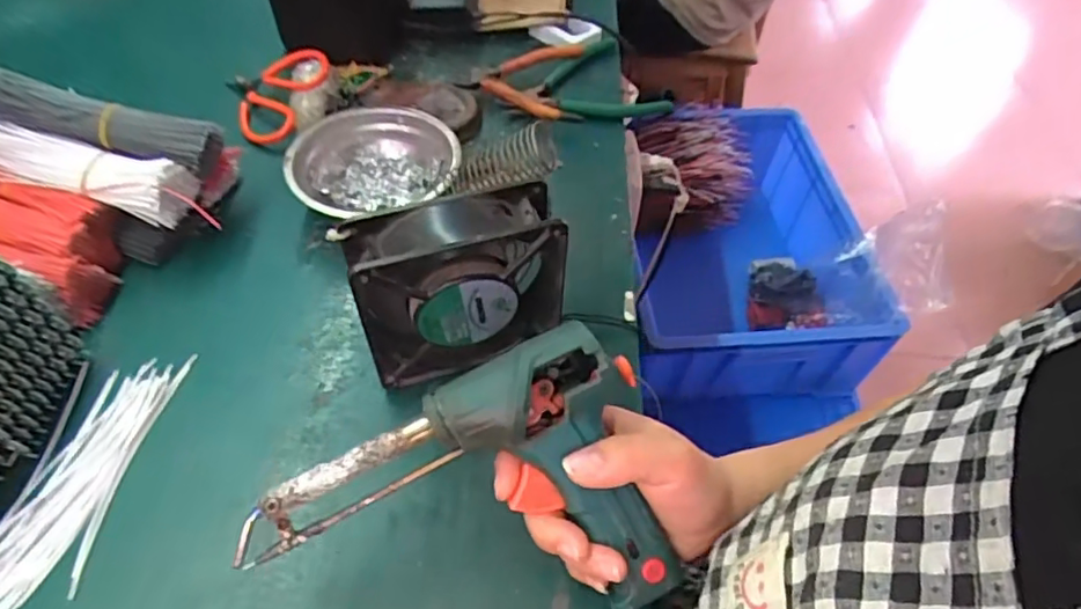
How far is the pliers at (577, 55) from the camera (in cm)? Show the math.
Edge pixels: (460, 84), (674, 105)
True size across the line of sight ~ 19.2 cm
Size in the image = sqrt((674 - 460)**2 + (105 - 84)**2) = 215 px
Focal length ~ 670 px
Distance = focal length * true size / size in the image = 670 * 19.2 / 215 = 59.8 cm
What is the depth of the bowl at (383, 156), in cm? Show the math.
Edge pixels: (284, 180), (459, 139)
True size across the line of sight ~ 13.9 cm
Size in the image = sqrt((459 - 284)**2 + (180 - 139)**2) = 180 px
Distance = focal length * true size / size in the image = 670 * 13.9 / 180 = 51.7 cm
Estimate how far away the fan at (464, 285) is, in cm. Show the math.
Edge pixels: (355, 305), (568, 244)
True size across the line of sight ~ 13.2 cm
Size in the image = sqrt((568 - 355)**2 + (305 - 244)**2) = 222 px
Distance = focal length * true size / size in the image = 670 * 13.2 / 222 = 39.8 cm
